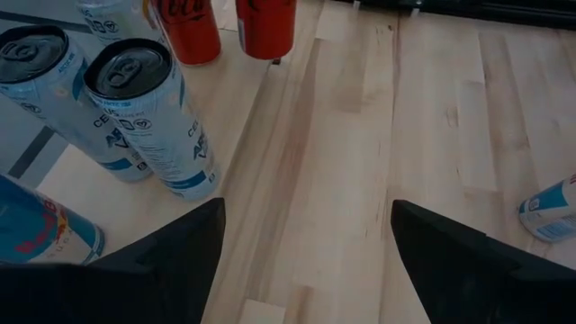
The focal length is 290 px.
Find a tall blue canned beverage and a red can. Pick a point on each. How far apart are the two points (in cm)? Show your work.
Tall blue canned beverage: pixel (42, 58), depth: about 18.9 cm
Red can: pixel (266, 16), depth: about 30.5 cm
Offset in the image plane: about 16.3 cm
Depth offset = 30.5 - 18.9 = 11.6 cm
Total distance = sqrt(offset in the image plane^2 + depth offset^2) = sqrt(16.3^2 + 11.6^2) = 20.0 cm
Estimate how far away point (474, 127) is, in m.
0.408
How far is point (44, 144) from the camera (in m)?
1.448
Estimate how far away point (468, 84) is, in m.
0.450
